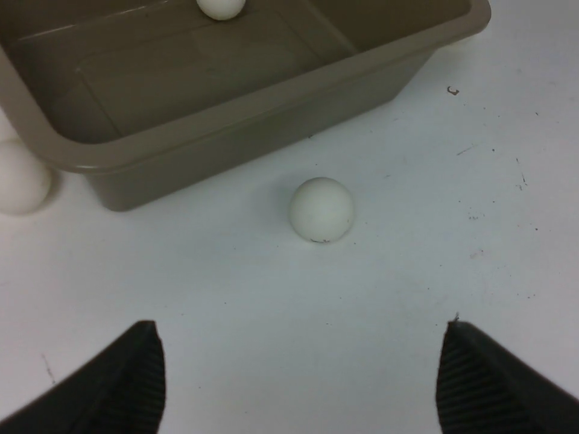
### What's the range from the camera to pixel (11,140)? [centimetres] Leave out the unit.
30.4

### the depth at pixel (573,26)? [centimetres] Leave out the unit.
54.2

### Which of pixel (171,226) and pixel (484,149) is at the greater distance from the camera?
pixel (484,149)

### Give me the range from the camera to pixel (37,219). [centimetres] Leave out the unit.
31.4

### What's the spatial distance between pixel (37,219) and pixel (171,226)? [centimetres] Leave out the unit.
7.5

### Which object lies further away from the lens, pixel (115,27) or pixel (366,363)?
pixel (115,27)

### Distance between pixel (573,26) and pixel (366,363) please
[centimetres] Leave out the unit.
43.4

